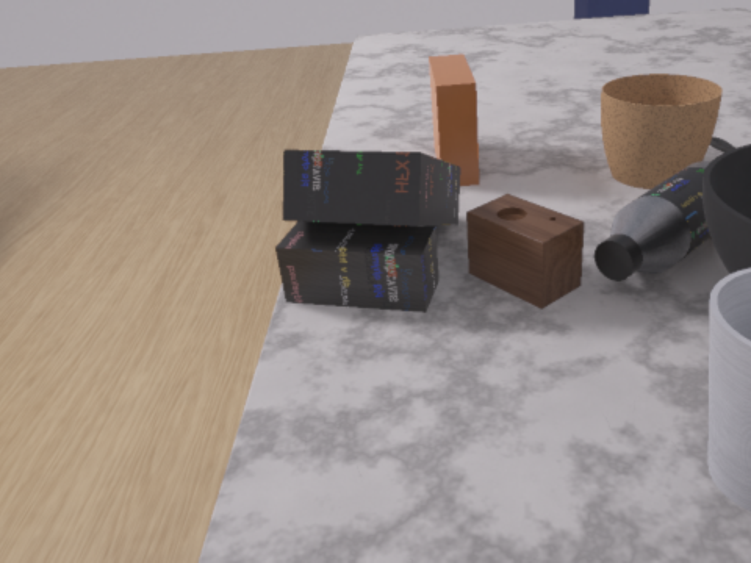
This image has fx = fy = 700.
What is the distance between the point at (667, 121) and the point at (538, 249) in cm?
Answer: 21.6
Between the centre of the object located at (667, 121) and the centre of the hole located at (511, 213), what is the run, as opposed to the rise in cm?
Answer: 23.4
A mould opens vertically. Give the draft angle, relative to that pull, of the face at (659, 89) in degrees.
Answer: 2
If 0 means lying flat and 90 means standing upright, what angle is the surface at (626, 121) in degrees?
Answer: 87
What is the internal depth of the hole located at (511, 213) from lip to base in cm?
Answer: 0.5
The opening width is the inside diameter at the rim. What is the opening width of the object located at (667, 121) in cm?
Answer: 10.1
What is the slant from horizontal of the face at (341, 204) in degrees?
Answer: 64
